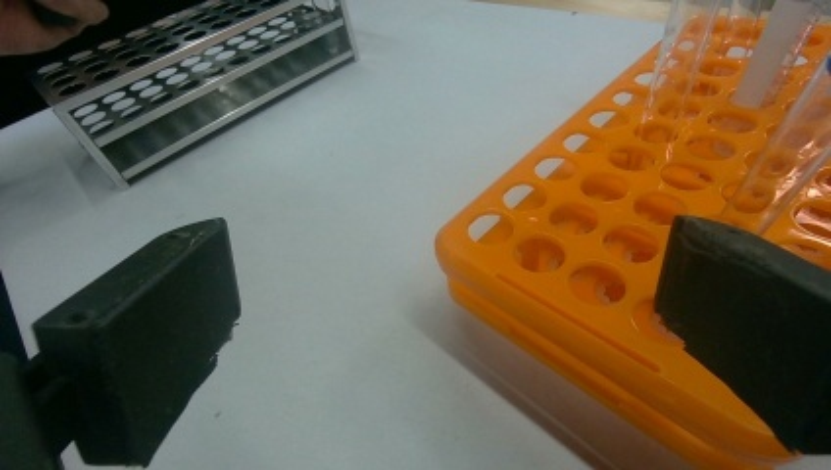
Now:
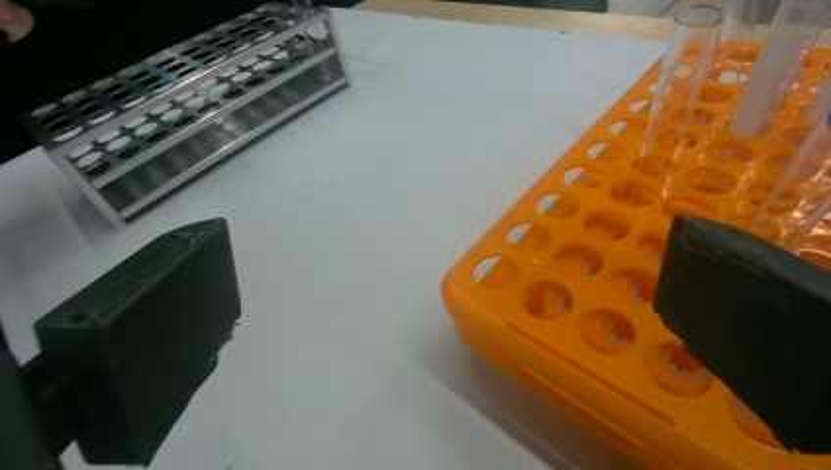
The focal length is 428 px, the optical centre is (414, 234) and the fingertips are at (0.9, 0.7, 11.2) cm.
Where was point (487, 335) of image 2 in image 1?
[477, 287]
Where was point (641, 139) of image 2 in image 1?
[642, 109]
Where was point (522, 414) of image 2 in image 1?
[509, 371]
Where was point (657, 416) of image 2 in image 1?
[641, 363]
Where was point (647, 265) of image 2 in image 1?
[641, 224]
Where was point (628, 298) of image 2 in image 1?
[621, 256]
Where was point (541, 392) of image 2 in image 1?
[530, 348]
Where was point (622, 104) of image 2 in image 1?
[626, 76]
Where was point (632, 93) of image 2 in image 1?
[637, 66]
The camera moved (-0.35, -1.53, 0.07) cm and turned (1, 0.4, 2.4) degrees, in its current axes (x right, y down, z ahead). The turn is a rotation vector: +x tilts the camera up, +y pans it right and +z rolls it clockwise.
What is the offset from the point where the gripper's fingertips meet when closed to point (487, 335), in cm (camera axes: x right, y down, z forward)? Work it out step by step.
In image 1: (477, 287)
Lens distortion: small
With the camera's turn undone = (477, 287) rotated by (-1, -0.4, -2.4) degrees = (476, 292)
Disparity in y = 292 − 335 = -43 px
Pixels from centre = 292 − 234 = 58 px
Depth = (focal length × move down − pixels from centre × move ahead) / disparity = (428 × (-1.53) − 58 × 0.07) / (-43) = (-654.84 − 4.06) / (-43) = -658.9 / (-43) = 15.3 cm
Right of the camera = (x − centre x) × depth / focal length = (487 − 414) × 15.3 / 428 = 2.6 cm
Down from the camera = (y − centre y) × depth / focal length = (335 − 234) × 15.3 / 428 = 3.6 cm
Offset = (right, down, depth) − fingertips = (2.6, 3.6, 15.3) − (0.9, 0.7, 11.2) = (1.7, 2.9, 4.1) cm
Is that point where the fingertips would close? no
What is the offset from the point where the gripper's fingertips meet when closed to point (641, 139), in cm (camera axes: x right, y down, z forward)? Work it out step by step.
In image 1: (642, 109)
Lens distortion: small
With the camera's turn undone = (642, 109) rotated by (-1, -0.4, -2.4) degrees = (632, 108)
Disparity in y = 108 − 139 = -31 px
Pixels from centre = 108 − 234 = -126 px
Depth = (focal length × move down − pixels from centre × move ahead) / disparity = (428 × (-1.53) − (-126) × 0.07) / (-31) = (-654.84 − (-8.82)) / (-31) = -646.02 / (-31) = 20.8 cm
Right of the camera = (x − centre x) × depth / focal length = (641 − 414) × 20.8 / 428 = 11.0 cm
Down from the camera = (y − centre y) × depth / focal length = (139 − 234) × 20.8 / 428 = -4.6 cm
Offset = (right, down, depth) − fingertips = (11.0, -4.6, 20.8) − (0.9, 0.7, 11.2) = (10.1, -5.3, 9.6) cm
Is that point where the fingertips would close? no
